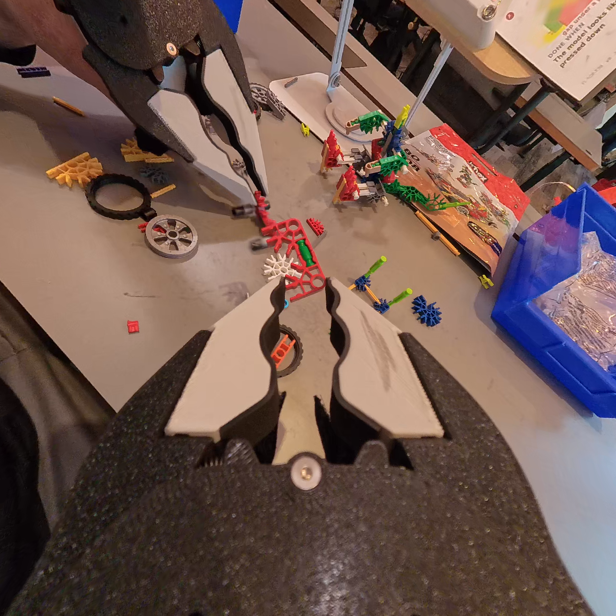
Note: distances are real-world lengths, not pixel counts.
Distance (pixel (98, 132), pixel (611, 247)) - 28.1 in
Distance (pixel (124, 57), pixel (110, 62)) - 0.4 in
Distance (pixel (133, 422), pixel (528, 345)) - 16.2 in
